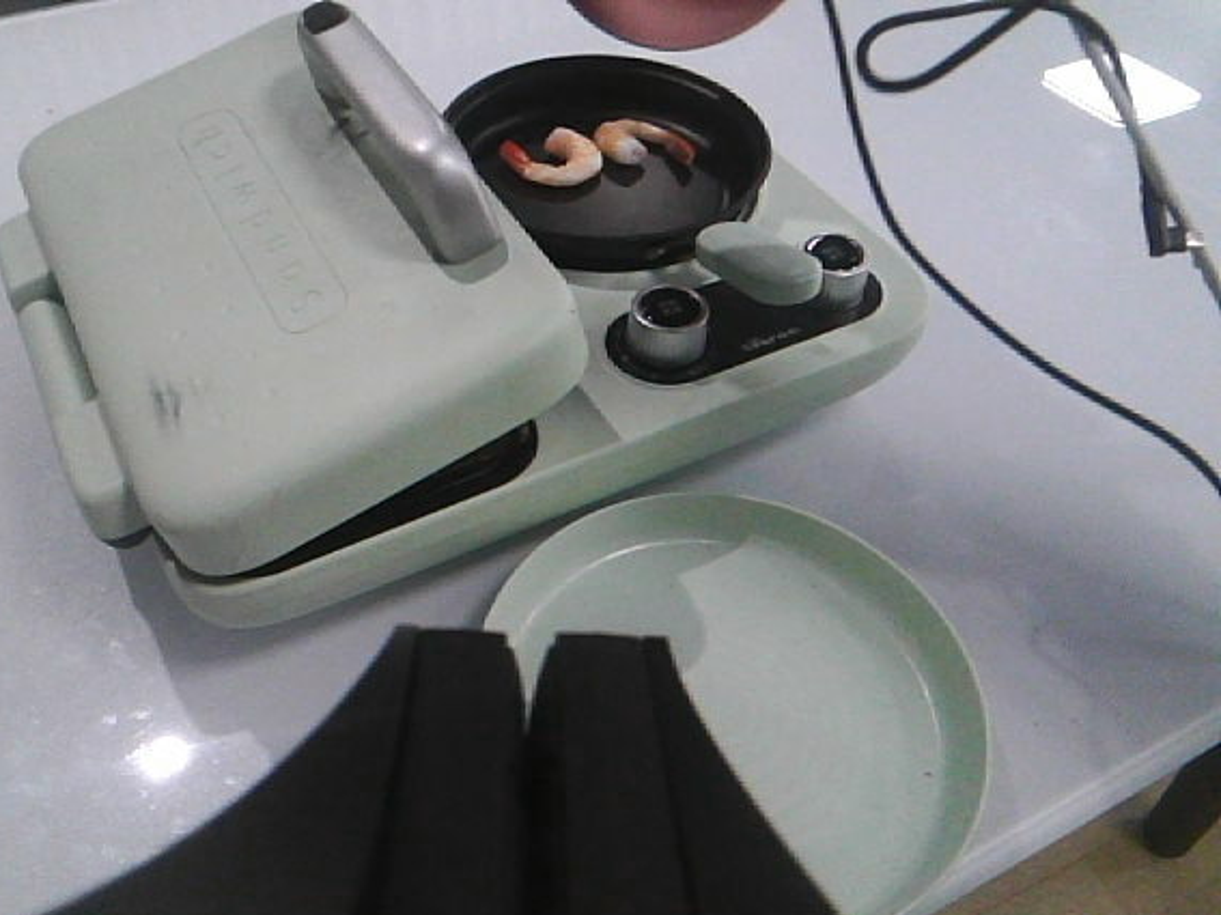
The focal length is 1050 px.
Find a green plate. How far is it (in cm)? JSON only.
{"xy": [830, 679], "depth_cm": 40.4}
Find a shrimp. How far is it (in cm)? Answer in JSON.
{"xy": [621, 138], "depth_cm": 54.5}
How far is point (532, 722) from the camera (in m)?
0.107
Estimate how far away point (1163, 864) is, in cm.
117.2
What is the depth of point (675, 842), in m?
0.081
